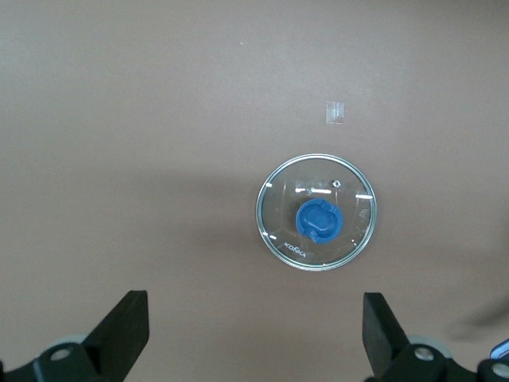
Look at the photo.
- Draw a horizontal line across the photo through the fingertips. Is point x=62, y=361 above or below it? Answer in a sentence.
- In the photo, point x=62, y=361 is below the fingertips.
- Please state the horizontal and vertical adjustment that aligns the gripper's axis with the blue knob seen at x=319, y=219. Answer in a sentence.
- Aligning the claw with the blue knob seen at x=319, y=219 in the gripper's frame takes 0.061m right and 0.039m down.
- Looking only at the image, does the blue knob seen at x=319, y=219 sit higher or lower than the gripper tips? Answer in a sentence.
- In the image, the blue knob seen at x=319, y=219 appears higher than the gripper tips.
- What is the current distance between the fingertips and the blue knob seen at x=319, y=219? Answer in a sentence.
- The distance from the fingertips to the blue knob seen at x=319, y=219 is 0.315m.
